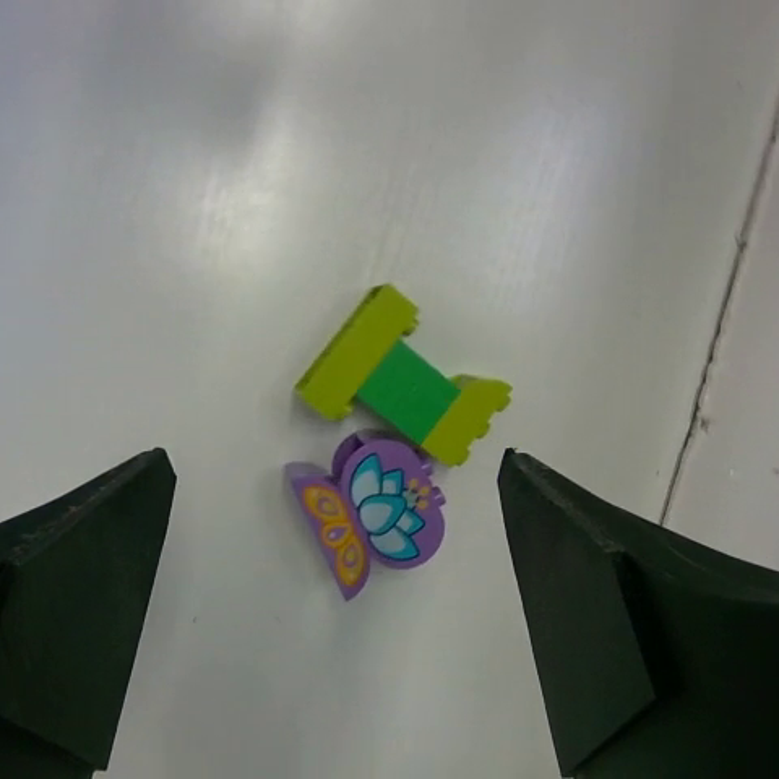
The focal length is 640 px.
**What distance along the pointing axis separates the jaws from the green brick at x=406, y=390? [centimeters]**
10.2 cm

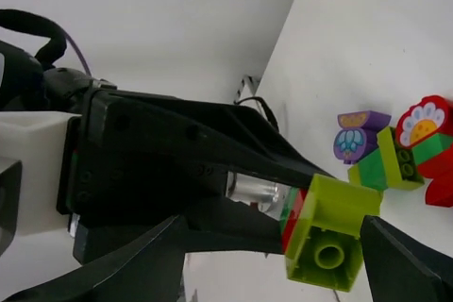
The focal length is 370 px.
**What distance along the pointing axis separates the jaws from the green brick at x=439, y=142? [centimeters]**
14.8 cm

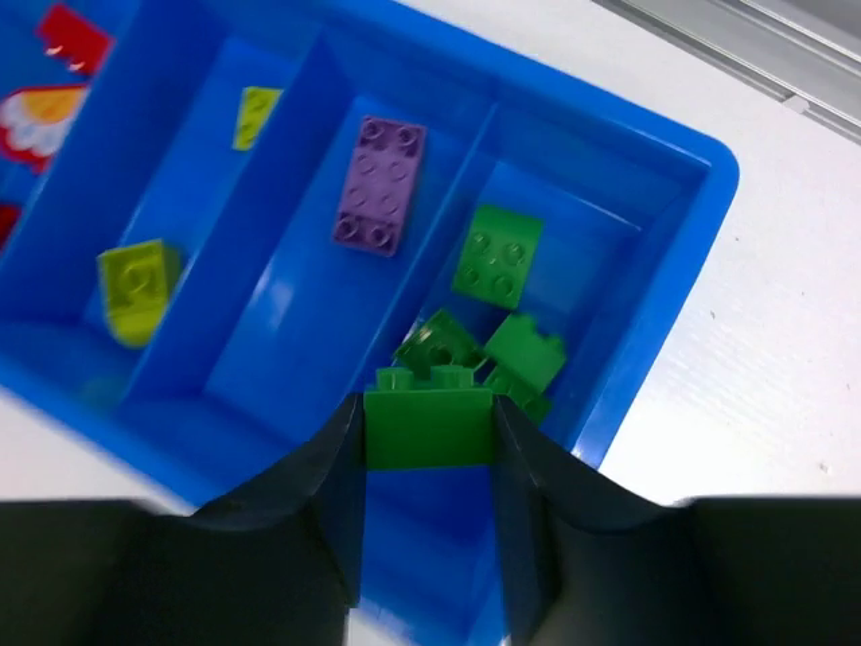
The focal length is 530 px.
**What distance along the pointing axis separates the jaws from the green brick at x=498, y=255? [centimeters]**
10.1 cm

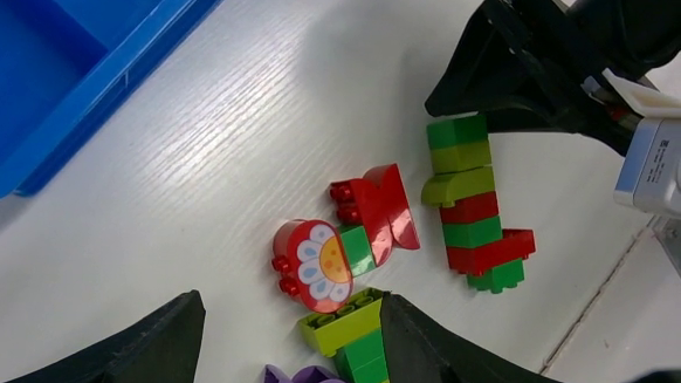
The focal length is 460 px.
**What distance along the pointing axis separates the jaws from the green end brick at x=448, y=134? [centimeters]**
20.1 cm

